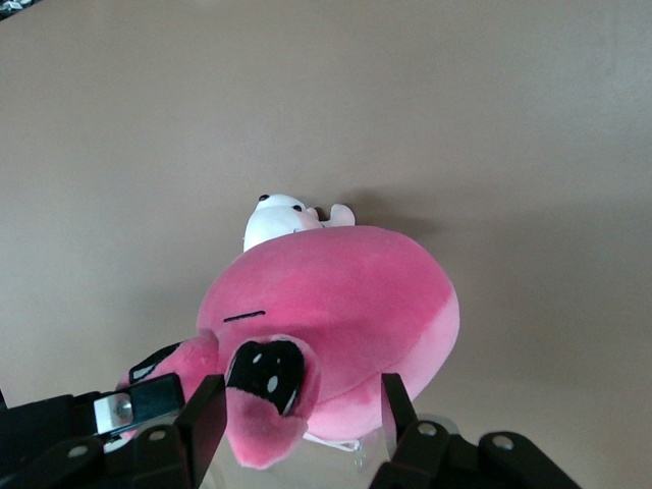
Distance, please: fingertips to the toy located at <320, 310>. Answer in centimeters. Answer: about 4 centimeters
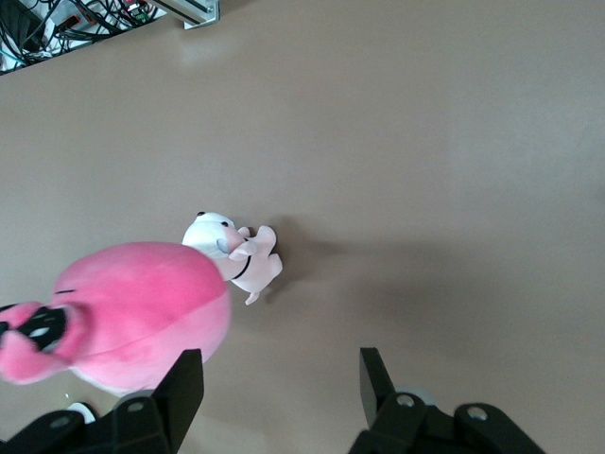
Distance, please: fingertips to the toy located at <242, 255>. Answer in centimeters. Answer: about 41 centimeters
